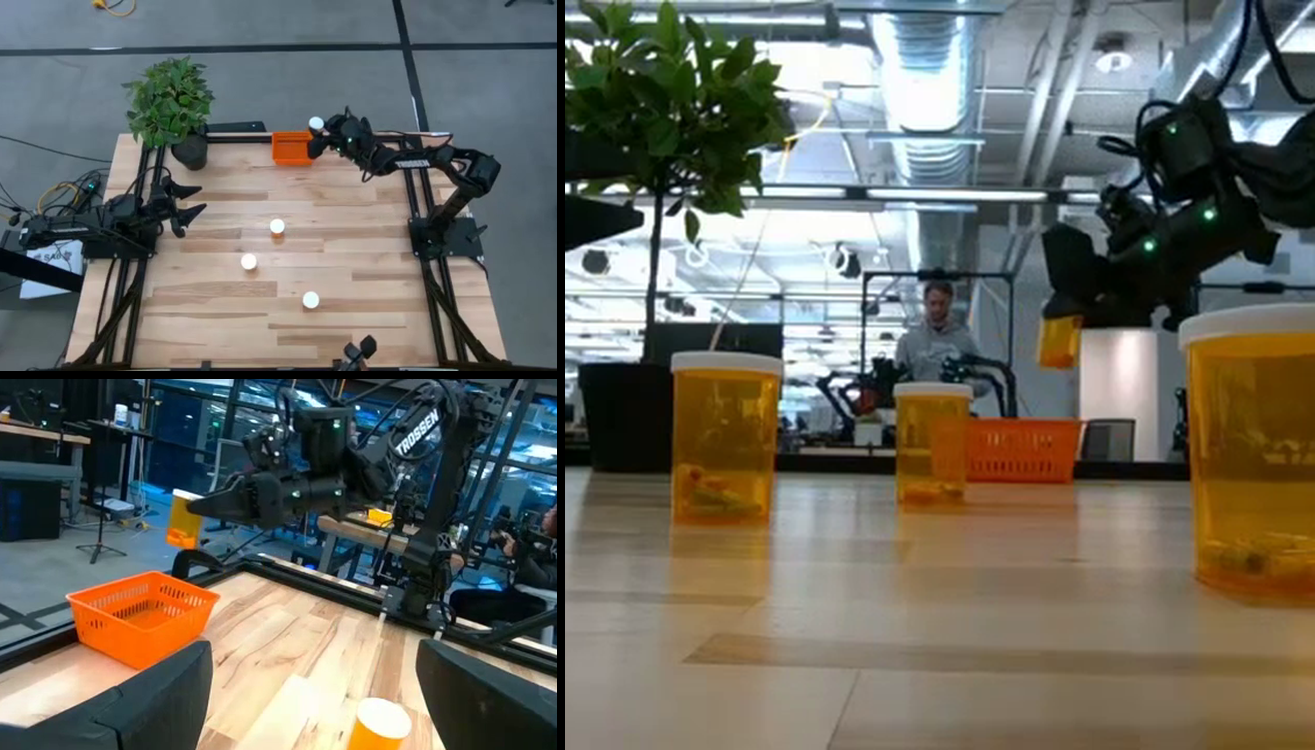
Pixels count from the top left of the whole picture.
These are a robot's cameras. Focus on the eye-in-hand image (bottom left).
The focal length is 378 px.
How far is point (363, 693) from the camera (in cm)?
46.6
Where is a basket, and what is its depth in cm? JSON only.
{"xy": [142, 613], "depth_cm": 50.5}
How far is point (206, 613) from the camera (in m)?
0.47
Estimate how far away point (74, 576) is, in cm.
249.7
